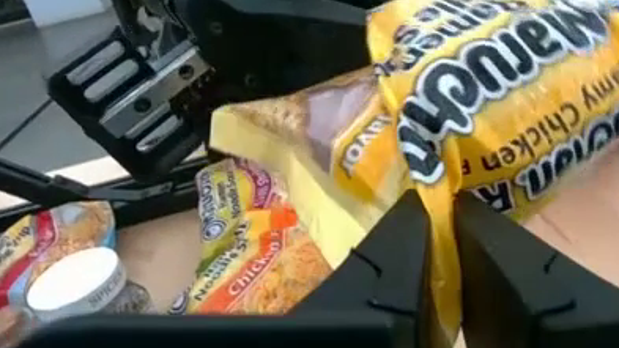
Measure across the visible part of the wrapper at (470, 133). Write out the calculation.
Real span ≈ 9.3 cm
Edges: (334, 252), (612, 11)
Span in pixels = √((612 − 334)² + (252 − 11)²) = 368 px
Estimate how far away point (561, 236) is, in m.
0.38
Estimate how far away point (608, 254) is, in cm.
35.2
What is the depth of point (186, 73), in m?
0.20
